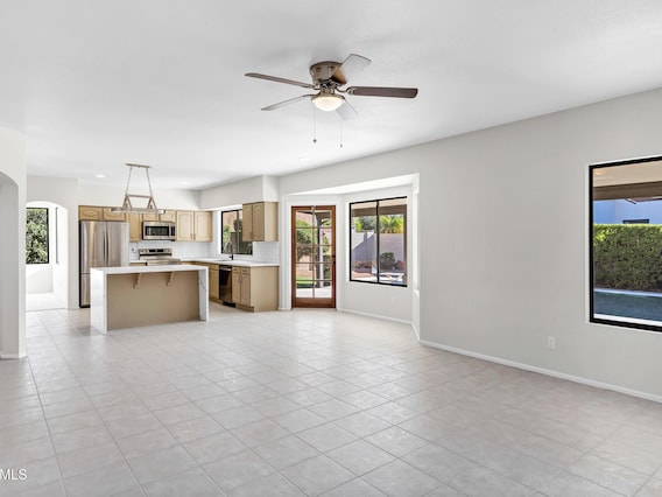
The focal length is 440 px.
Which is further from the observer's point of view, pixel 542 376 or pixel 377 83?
pixel 542 376

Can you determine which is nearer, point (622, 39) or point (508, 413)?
point (622, 39)

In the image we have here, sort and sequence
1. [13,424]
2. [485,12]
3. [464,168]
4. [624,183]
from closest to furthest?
[485,12] → [13,424] → [624,183] → [464,168]

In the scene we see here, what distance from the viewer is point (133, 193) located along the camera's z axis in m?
9.60

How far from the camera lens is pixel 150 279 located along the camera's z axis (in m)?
6.89

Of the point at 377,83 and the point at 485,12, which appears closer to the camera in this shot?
the point at 485,12

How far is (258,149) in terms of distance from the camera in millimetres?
5948

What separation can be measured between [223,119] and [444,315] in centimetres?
337

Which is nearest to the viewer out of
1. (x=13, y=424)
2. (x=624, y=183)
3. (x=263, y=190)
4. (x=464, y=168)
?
(x=13, y=424)

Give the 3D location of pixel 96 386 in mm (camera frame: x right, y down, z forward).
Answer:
(-2114, 1243, 3907)

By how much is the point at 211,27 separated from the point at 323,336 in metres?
4.30

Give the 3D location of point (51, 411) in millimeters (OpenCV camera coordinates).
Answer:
(-2156, 1255, 3340)

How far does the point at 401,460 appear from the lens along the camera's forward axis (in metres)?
2.67

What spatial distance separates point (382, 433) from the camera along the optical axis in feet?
9.95

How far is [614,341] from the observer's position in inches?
155

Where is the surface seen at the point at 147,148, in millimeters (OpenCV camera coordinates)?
(-2448, -1328, 5807)

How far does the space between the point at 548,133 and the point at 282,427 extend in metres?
3.63

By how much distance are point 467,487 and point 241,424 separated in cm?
157

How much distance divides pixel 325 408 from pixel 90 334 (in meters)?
4.31

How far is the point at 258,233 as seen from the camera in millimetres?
8428

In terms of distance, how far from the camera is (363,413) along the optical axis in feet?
11.1

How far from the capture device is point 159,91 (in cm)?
362

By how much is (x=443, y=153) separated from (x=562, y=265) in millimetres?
1891
